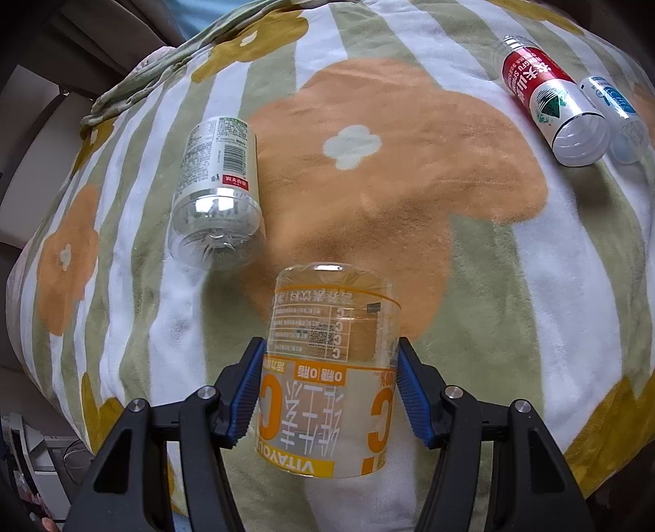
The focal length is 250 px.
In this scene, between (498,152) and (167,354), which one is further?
(167,354)

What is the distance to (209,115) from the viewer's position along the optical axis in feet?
0.827

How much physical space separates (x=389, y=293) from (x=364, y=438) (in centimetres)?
5.9

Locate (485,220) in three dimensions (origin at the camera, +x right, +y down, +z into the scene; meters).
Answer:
(0.092, -0.034, 0.122)

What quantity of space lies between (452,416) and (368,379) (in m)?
0.033

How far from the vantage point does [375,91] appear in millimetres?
176

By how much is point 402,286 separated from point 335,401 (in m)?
0.076

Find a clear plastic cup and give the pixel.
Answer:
(324, 311)

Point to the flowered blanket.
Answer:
[409, 172]

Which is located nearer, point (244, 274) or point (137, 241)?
point (244, 274)

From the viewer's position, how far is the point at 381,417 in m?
0.084

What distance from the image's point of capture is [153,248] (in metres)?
0.215

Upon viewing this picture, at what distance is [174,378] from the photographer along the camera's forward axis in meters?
0.160

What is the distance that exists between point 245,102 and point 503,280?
31.1 cm

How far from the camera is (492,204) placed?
12.2cm

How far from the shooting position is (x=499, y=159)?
0.126 m

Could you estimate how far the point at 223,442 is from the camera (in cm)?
6.1

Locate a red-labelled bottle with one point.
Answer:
[549,94]

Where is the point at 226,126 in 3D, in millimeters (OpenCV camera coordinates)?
(-75, -113, 150)

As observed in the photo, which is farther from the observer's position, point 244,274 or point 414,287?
point 244,274
